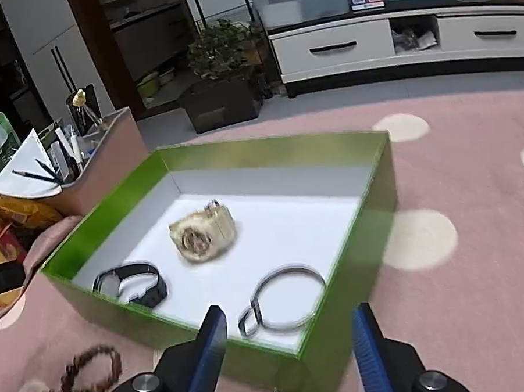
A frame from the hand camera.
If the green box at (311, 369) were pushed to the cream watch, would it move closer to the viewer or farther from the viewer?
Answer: farther
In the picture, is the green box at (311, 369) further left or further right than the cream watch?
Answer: right
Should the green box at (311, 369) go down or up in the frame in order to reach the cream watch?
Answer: up
